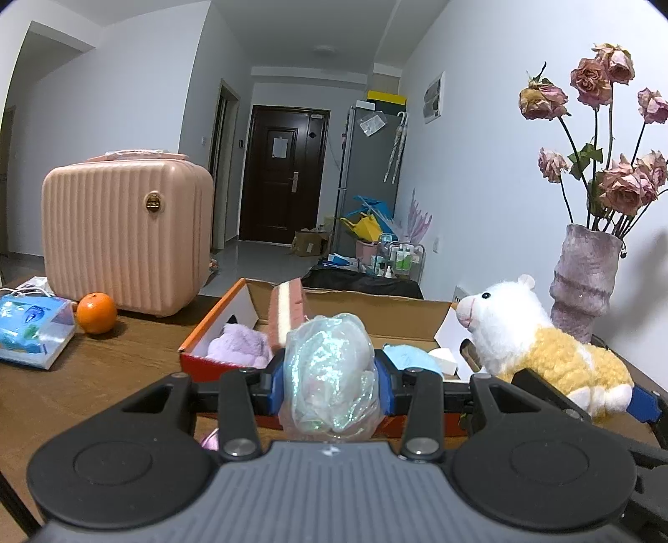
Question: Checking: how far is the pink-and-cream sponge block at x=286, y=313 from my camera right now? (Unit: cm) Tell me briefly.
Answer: The camera is 27.3 cm from the pink-and-cream sponge block at x=286, y=313.

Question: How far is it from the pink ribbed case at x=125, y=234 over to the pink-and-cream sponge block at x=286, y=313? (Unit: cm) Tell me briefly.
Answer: It's about 28.9 cm.

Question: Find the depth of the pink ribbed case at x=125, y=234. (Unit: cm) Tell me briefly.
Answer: The pink ribbed case at x=125, y=234 sits about 37.3 cm away.

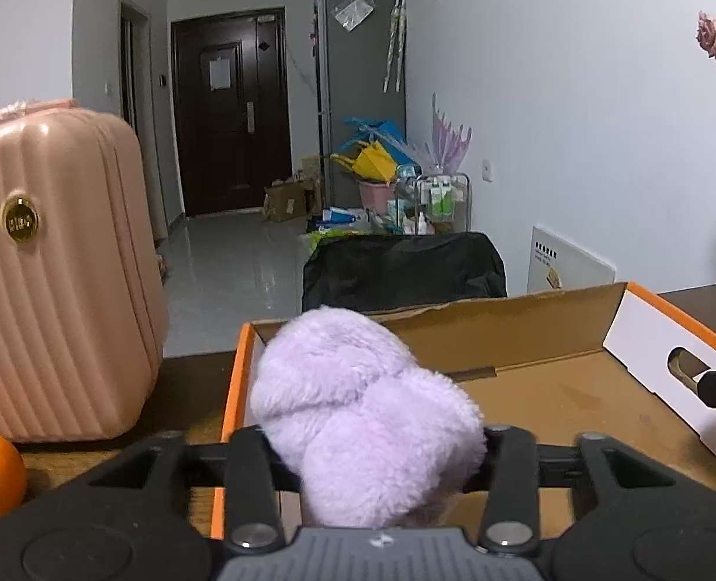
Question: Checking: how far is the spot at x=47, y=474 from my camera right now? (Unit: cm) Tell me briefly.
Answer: The camera is 24.2 cm from the spot at x=47, y=474.

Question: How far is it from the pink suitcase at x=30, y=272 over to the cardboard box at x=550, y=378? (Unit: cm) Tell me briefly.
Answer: It's about 39.0 cm.

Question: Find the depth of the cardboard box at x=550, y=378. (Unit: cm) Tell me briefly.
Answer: The cardboard box at x=550, y=378 sits about 33.6 cm away.

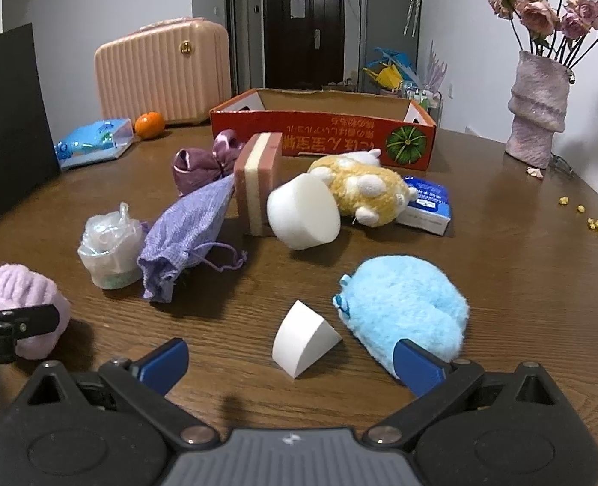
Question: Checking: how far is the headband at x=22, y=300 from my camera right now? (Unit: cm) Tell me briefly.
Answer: The camera is 15.1 cm from the headband at x=22, y=300.

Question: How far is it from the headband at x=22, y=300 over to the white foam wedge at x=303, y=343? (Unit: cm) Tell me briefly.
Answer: It's about 19.0 cm.

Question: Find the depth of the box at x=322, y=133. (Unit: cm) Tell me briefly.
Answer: The box at x=322, y=133 sits about 43.1 cm away.

